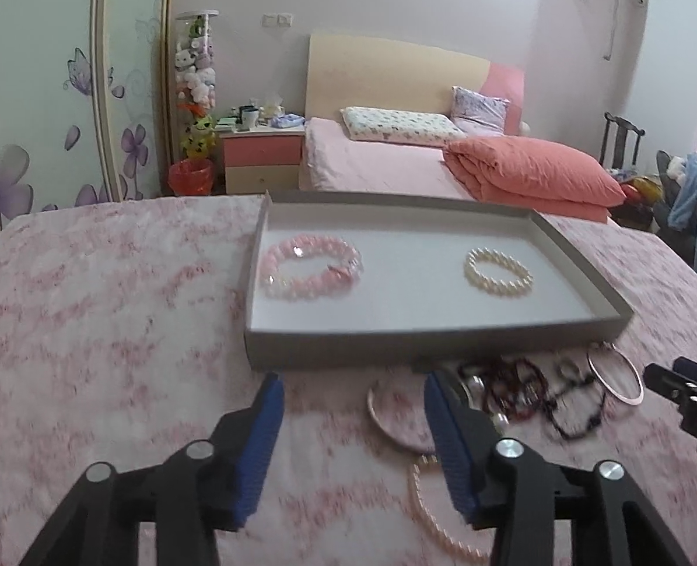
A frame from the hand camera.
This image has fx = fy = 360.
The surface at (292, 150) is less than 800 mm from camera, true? no
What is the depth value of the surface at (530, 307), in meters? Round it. I'd say 0.29 m.
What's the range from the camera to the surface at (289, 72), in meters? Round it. The surface at (289, 72) sits about 1.89 m away.
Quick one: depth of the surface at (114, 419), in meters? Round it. 0.17 m from the camera.
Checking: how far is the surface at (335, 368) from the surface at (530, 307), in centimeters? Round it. The distance is about 19 cm.
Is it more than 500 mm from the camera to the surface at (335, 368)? no
